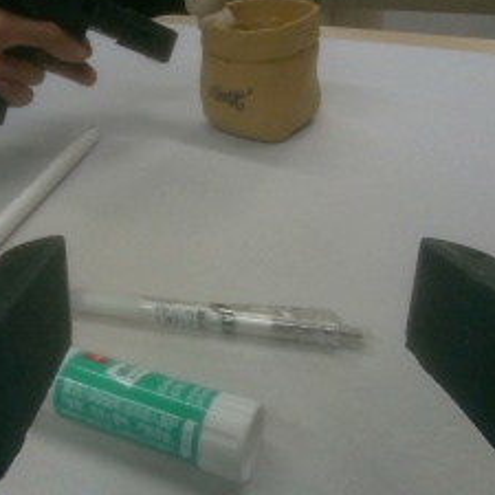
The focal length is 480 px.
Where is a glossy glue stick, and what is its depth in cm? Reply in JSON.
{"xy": [155, 405], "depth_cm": 15.6}
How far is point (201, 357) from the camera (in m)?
0.20
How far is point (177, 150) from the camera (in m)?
0.34
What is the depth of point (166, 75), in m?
0.46
